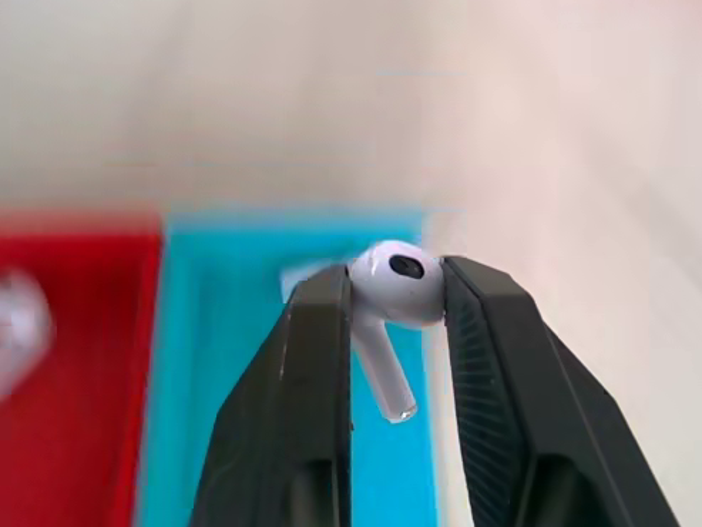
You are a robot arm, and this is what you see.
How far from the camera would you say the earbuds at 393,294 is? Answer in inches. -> 3.8 in
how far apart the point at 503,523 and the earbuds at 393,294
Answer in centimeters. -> 4.0 cm
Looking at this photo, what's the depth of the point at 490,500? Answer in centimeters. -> 7.0 cm
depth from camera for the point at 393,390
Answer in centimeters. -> 10.7 cm
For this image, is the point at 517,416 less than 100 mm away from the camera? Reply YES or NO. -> YES
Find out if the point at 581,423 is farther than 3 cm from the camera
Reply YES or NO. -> YES
